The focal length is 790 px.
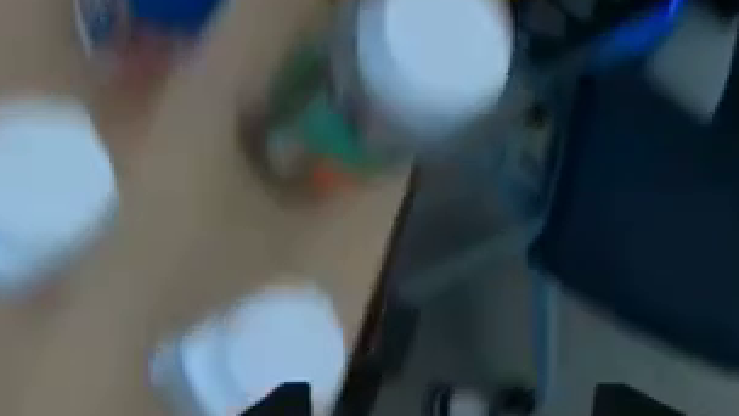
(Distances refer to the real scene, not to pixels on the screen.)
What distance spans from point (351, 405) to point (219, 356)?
0.238 meters

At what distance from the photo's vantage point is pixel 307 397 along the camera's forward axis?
3.93 inches

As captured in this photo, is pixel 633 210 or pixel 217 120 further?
pixel 633 210

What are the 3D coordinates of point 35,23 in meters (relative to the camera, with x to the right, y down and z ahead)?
(-0.128, -0.070, 0.311)

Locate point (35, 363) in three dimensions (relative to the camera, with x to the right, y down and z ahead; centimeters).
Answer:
(-12.2, 5.7, 28.5)

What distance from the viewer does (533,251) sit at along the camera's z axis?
105.5 centimetres

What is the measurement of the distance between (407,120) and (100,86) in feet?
0.431

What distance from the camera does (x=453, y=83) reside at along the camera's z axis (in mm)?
256

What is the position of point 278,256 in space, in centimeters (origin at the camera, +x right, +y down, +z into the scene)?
(-3.9, 2.1, 34.0)

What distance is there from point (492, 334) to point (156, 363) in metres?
1.273

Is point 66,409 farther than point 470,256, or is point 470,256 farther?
point 470,256

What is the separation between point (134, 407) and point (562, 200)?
79.5 centimetres

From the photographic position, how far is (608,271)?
1.017m

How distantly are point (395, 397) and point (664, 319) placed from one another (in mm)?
523

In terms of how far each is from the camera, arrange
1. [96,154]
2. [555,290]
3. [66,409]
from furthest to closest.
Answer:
[555,290], [66,409], [96,154]

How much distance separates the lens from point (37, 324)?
11.34 inches

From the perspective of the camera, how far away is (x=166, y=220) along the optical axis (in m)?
0.320

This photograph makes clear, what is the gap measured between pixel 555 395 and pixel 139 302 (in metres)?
1.318

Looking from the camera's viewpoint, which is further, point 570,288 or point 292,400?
point 570,288

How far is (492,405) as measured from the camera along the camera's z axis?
4.767ft

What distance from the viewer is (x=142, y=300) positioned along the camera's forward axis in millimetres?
308

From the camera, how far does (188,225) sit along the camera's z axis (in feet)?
1.062

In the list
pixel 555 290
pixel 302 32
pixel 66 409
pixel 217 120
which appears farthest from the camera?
pixel 555 290
